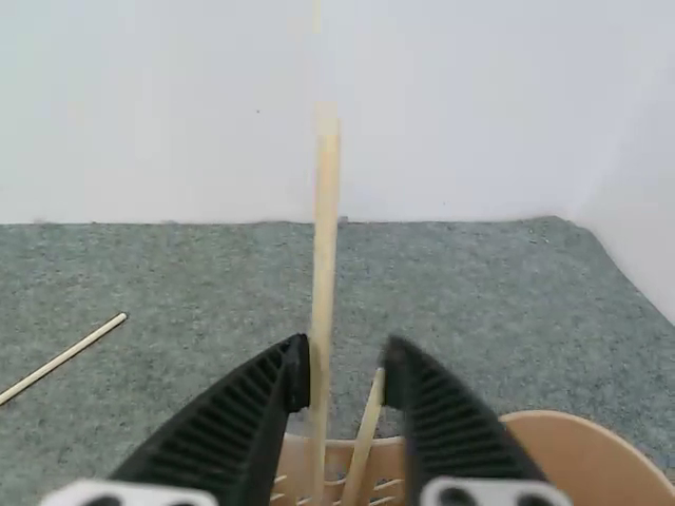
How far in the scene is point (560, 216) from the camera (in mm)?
609

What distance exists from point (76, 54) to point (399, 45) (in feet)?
0.908

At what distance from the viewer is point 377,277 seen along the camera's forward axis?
1.435 feet

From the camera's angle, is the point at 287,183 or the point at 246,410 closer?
the point at 246,410

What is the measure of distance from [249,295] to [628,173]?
0.441 metres

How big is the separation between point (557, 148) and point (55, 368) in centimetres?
53.7

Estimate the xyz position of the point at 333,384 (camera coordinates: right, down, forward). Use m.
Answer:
(0.000, 0.100, 0.356)

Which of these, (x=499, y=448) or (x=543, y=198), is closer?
(x=499, y=448)

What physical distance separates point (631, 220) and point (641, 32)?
19.6cm

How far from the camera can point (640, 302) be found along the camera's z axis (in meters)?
0.457

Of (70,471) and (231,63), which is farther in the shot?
(231,63)

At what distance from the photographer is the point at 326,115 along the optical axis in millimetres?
463

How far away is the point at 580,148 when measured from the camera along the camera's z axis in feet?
1.810

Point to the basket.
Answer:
(559,444)

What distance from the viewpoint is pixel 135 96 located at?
0.429 metres

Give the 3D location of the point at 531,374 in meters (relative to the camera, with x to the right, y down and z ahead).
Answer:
(0.155, 0.098, 0.378)

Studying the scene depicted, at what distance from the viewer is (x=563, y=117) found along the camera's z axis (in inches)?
20.53

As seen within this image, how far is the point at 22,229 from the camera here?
456 millimetres
